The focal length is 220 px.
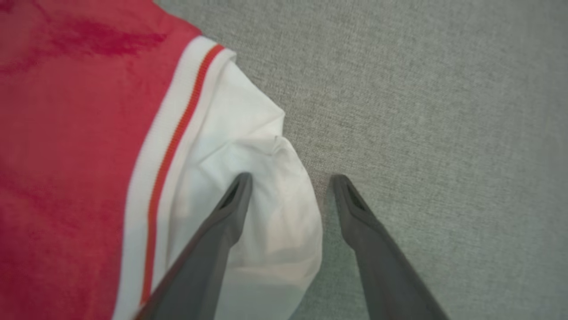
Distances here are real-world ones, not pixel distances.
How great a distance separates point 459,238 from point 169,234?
14.1 centimetres

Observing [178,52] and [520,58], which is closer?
[178,52]

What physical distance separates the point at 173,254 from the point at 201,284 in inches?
1.45

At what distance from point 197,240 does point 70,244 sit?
2.20 inches

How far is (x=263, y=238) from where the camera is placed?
0.302ft

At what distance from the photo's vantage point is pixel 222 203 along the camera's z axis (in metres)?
0.084

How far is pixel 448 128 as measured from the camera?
0.110 meters

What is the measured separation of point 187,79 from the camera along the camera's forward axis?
0.087 m

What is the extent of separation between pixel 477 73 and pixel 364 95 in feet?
0.231

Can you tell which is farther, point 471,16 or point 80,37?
point 471,16

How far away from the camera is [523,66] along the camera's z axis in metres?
0.121

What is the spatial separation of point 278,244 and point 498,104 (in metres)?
0.141

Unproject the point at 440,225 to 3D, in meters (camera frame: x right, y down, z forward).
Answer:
(0.080, 0.034, 0.109)

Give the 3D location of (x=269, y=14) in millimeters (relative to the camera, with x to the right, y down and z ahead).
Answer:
(-6, -65, 97)

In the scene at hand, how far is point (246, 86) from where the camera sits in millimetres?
93

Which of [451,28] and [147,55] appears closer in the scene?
[147,55]

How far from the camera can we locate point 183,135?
0.289ft

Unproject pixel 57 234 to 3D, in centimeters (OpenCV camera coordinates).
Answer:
(-8.7, 2.9, 7.9)

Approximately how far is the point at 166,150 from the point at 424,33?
13.7 cm

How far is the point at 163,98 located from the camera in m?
0.086

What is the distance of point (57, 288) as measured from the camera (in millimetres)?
80
